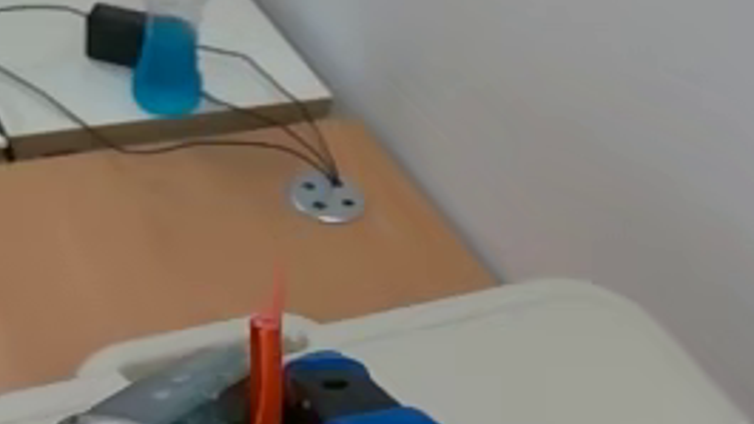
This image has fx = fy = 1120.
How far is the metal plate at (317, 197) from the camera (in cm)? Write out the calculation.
True size ≈ 7.4 cm
Edges: (290, 185), (363, 211)
Size in the image = √((363 - 290)² + (211 - 185)²) = 77 px
Depth = focal length · true size / size in the image = 1120 · 7.4 / 77 = 107.6 cm
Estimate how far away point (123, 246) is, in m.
0.962
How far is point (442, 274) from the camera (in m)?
1.032
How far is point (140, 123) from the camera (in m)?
1.074
